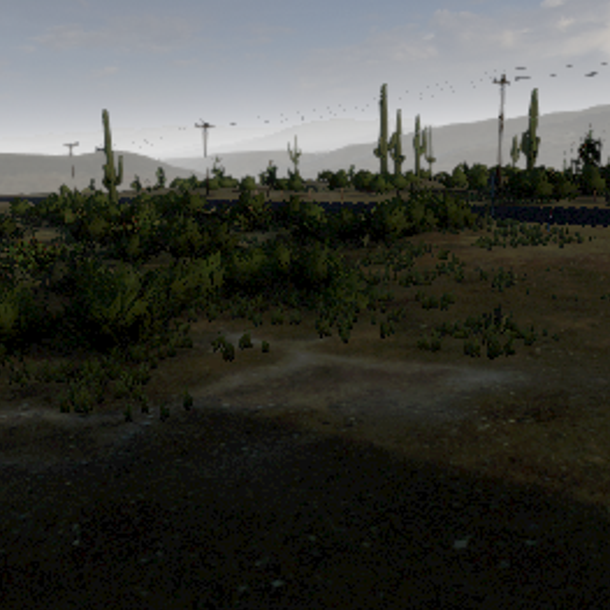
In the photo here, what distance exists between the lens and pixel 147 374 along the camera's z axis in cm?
1452

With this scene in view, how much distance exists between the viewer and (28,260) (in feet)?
104

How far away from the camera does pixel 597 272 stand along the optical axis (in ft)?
78.1

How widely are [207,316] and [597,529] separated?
14.5 meters

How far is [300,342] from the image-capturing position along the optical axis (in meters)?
17.5

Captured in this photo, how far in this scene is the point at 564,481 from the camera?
9.16 m

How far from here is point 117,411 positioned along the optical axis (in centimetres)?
1289

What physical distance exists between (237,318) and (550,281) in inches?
377

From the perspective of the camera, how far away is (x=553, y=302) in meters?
19.9

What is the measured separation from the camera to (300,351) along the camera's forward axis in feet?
54.4

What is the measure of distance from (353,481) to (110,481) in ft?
10.8

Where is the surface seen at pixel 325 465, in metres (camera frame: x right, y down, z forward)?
(0.28, 2.18, 9.96)

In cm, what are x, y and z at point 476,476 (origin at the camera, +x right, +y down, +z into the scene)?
(218, 219, 941)

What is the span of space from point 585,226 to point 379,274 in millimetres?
14618

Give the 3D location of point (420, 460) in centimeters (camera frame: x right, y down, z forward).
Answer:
(156, 212, 1000)

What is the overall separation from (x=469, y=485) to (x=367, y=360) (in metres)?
6.49

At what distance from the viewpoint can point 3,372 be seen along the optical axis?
15997 mm
